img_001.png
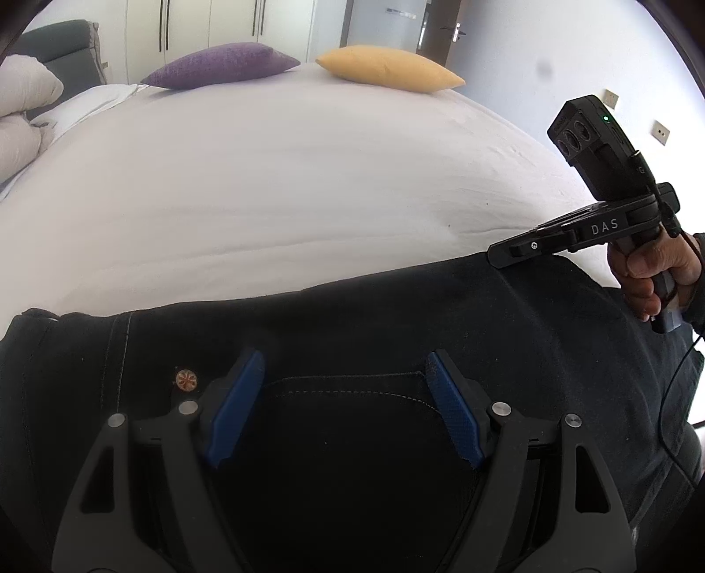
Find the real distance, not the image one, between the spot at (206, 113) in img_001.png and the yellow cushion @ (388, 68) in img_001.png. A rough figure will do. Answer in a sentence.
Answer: The direct distance between the spot at (206, 113) in img_001.png and the yellow cushion @ (388, 68) in img_001.png works out to 0.58 meters.
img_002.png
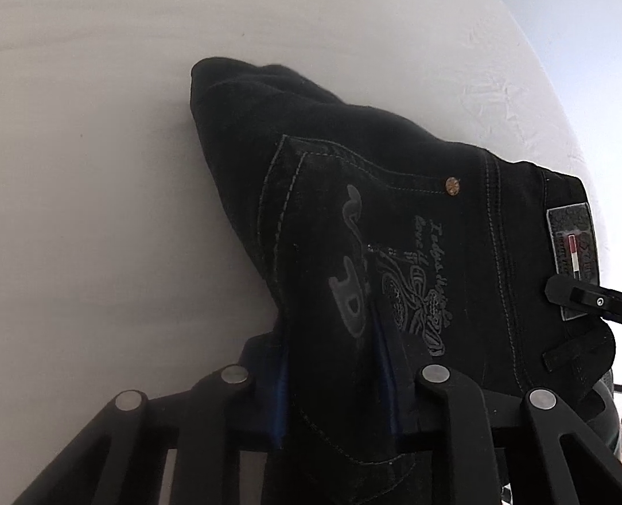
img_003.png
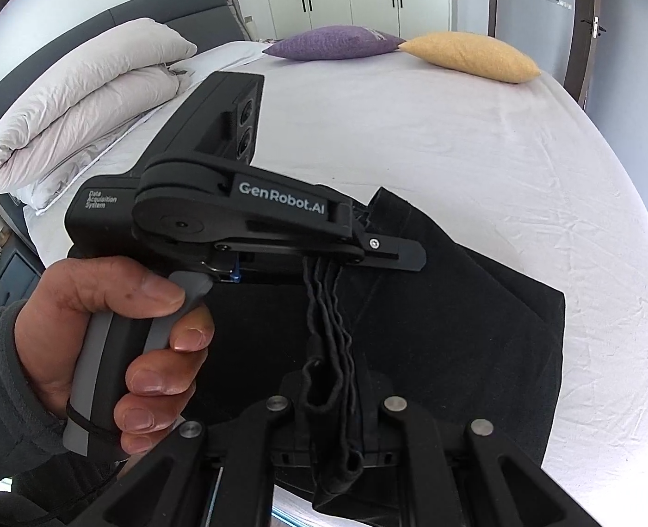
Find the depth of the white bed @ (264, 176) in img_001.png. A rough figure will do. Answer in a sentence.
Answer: The white bed @ (264, 176) in img_001.png sits 0.22 meters from the camera.
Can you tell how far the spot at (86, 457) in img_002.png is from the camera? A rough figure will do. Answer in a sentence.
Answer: The estimated depth of the spot at (86, 457) in img_002.png from the camera is 0.06 meters.
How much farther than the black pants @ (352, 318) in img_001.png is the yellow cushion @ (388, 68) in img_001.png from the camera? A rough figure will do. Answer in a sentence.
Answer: From the camera, the yellow cushion @ (388, 68) in img_001.png is more distant than the black pants @ (352, 318) in img_001.png by 0.47 meters.
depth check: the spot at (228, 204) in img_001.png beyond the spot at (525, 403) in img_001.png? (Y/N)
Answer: Y
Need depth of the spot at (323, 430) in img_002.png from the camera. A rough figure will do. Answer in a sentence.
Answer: The z-distance from the camera to the spot at (323, 430) in img_002.png is 0.11 meters.
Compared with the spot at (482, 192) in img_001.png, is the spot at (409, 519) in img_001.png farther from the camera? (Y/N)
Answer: N
